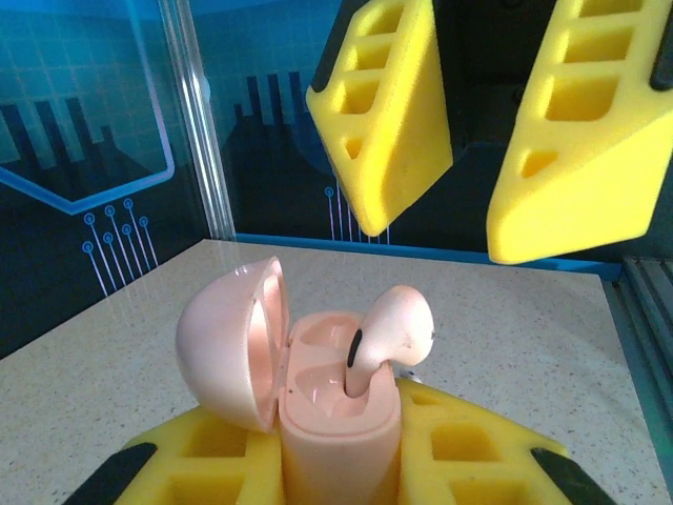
For pixel (22, 403) versus the pale pink charging case @ (337, 421), the deeper object is pixel (22, 403).
The z-distance from the camera to pixel (531, 115) is 3.0 inches.
Of pixel (509, 286) and pixel (348, 389), the more remote from the camera is pixel (509, 286).
Looking through the camera, pixel (123, 73) is about 25.6 inches away.
The direct distance between the pale pink charging case @ (337, 421) and pixel (84, 92) works out to 27.7 inches.
